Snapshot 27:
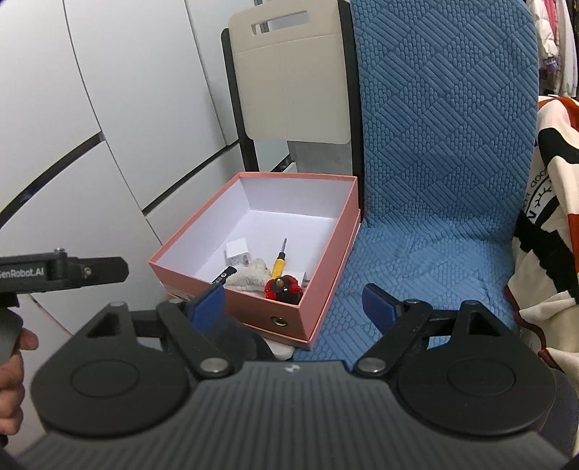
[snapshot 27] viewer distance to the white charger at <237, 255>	21.8 inches
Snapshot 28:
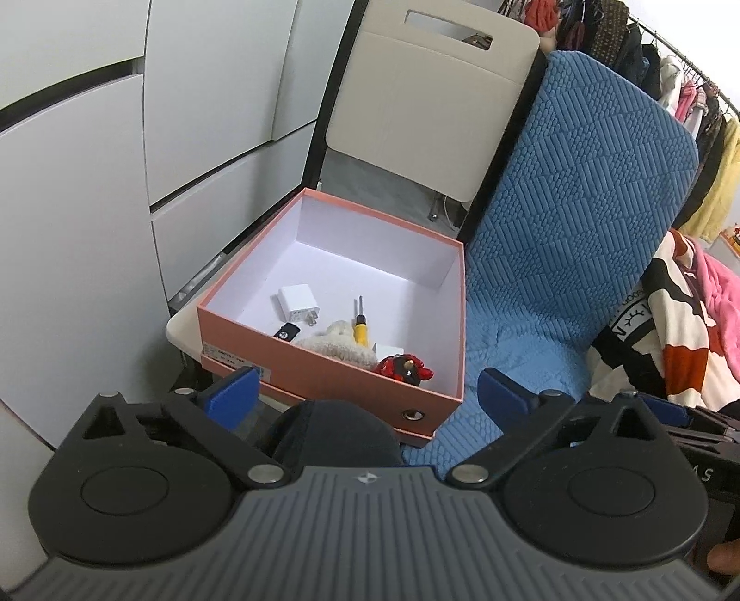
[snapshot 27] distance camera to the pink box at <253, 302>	13.8 inches
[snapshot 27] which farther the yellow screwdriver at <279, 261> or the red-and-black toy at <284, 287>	the yellow screwdriver
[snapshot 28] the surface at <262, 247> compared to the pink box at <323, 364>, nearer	the pink box at <323, 364>
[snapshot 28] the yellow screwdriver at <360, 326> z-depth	21.0 inches
